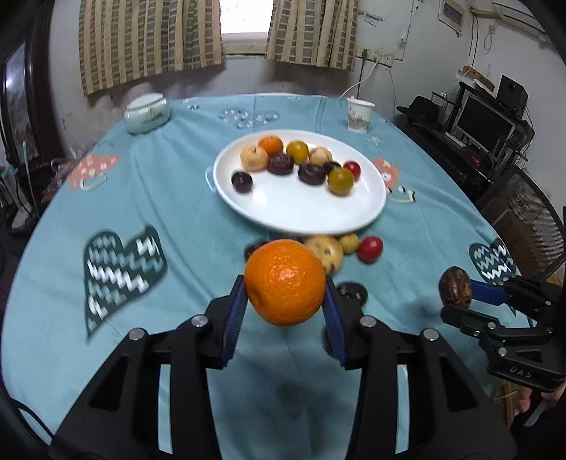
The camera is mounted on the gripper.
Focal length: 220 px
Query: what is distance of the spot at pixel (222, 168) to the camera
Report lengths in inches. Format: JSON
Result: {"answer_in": 11.9}
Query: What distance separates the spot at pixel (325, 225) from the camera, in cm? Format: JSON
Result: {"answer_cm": 27.1}
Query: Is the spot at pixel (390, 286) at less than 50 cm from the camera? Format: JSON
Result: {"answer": true}
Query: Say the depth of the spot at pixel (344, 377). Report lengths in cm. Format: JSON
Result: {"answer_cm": 15.4}
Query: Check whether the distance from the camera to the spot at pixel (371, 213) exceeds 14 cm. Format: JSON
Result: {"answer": true}
